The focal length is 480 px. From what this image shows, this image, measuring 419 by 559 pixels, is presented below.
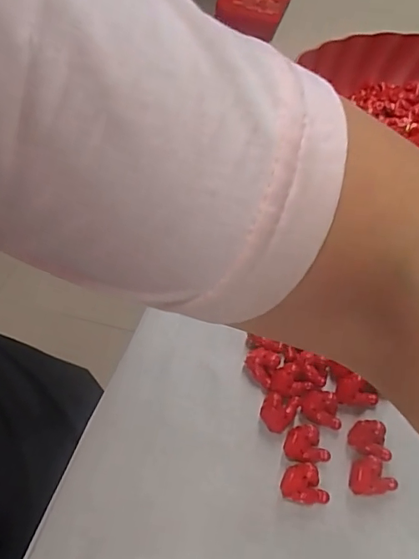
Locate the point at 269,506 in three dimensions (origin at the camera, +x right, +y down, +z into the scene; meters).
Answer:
(0.031, 0.114, 0.236)

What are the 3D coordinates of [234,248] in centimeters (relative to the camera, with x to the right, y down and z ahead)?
(0.7, -0.8, 12.5)

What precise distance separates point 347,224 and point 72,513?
0.624ft

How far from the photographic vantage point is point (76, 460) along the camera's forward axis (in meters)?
0.245

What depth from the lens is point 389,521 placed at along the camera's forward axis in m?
0.229

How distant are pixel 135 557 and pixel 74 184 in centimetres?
18.1

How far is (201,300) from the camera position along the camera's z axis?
0.462ft

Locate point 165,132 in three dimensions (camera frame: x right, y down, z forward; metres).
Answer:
(-0.010, -0.034, 0.113)

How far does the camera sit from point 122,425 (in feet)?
0.849

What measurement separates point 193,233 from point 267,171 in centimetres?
2.4

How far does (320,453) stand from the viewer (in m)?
0.248

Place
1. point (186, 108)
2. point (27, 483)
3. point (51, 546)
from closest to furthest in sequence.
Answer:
1. point (186, 108)
2. point (51, 546)
3. point (27, 483)

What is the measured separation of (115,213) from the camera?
0.397 feet

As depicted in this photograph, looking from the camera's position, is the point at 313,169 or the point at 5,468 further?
the point at 5,468

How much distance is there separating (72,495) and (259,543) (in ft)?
0.304

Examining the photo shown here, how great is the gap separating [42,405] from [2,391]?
0.089 ft

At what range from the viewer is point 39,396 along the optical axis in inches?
13.27

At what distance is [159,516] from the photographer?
231 millimetres

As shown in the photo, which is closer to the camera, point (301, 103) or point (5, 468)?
point (301, 103)

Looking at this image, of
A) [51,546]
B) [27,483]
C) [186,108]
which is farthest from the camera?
[27,483]

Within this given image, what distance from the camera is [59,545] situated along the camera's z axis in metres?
0.220

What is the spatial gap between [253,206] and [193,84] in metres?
0.031
